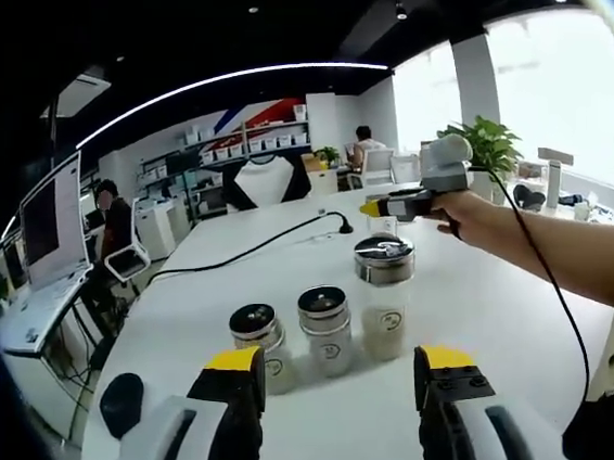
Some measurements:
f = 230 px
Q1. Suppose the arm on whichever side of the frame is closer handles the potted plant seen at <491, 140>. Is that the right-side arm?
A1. yes

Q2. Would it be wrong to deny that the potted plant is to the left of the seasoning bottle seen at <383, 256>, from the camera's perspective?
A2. no

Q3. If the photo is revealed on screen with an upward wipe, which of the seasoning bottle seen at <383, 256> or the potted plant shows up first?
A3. the seasoning bottle

